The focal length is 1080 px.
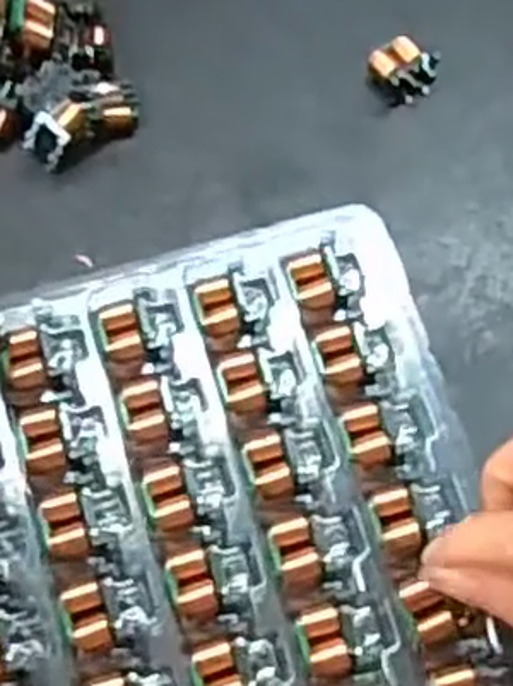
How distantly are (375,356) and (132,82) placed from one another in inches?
5.88

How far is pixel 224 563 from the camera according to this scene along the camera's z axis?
0.320m

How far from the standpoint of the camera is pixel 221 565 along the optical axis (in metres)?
0.320

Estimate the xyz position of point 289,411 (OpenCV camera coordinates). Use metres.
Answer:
(0.011, 0.022, 0.340)

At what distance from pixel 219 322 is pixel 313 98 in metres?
0.114

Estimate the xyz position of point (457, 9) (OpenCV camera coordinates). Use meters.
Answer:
(0.080, -0.132, 0.430)

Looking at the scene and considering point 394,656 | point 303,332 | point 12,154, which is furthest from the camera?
point 12,154

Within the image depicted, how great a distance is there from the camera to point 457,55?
422mm

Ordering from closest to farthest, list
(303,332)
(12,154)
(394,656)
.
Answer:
1. (394,656)
2. (303,332)
3. (12,154)

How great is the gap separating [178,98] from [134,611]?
198 mm

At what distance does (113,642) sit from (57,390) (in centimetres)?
8.1

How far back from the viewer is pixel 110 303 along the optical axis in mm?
350

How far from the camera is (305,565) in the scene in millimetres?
321

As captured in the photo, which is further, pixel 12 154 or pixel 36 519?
pixel 12 154

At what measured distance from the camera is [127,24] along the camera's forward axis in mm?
423

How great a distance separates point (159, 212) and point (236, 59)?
0.072 metres

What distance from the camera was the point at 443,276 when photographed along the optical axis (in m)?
0.386

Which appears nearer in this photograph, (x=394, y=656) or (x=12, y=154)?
(x=394, y=656)

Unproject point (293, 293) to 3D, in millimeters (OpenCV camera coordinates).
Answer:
(12, -16, 353)

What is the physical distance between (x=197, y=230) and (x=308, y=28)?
9.8cm

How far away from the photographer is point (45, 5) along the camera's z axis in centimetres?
39.8

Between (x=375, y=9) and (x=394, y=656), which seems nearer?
(x=394, y=656)

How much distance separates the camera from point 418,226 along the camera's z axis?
39.3cm
